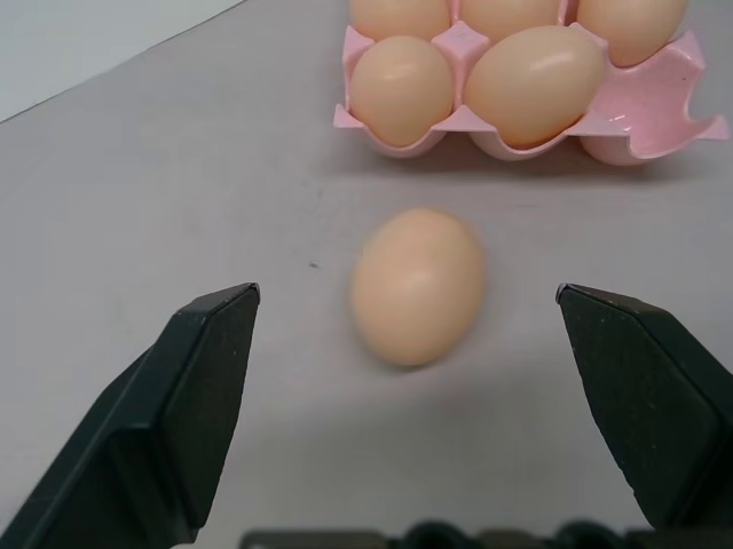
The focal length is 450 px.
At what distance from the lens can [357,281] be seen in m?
0.133

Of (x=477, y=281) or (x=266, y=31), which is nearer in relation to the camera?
(x=477, y=281)

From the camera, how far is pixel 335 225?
0.558 feet

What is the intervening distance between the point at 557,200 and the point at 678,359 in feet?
0.384

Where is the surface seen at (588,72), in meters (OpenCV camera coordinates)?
(0.076, -0.071, 0.153)

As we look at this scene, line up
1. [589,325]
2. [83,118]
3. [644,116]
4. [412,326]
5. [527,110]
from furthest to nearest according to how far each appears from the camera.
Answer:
[83,118] > [644,116] > [527,110] > [412,326] > [589,325]

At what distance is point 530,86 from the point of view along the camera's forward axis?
0.493ft

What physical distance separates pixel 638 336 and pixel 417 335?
59 millimetres

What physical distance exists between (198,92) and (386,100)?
4.31 inches

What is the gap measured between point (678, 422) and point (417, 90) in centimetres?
12.7

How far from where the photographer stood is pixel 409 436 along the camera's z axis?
12.9 cm

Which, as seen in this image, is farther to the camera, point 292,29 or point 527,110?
point 292,29

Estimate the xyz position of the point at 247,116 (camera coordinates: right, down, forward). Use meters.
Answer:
(-0.054, -0.073, 0.203)

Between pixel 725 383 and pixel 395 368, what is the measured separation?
0.089 metres

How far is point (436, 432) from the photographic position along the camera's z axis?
129 millimetres

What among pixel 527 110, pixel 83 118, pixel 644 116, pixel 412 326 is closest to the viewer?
pixel 412 326

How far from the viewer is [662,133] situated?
0.565 ft

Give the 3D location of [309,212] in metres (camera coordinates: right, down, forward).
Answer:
(-0.022, -0.025, 0.174)

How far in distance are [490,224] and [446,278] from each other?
0.055 m

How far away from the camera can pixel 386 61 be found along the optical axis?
0.507 feet

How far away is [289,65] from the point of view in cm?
22.0

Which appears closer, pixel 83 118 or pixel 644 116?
pixel 644 116

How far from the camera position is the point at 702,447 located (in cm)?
6.1
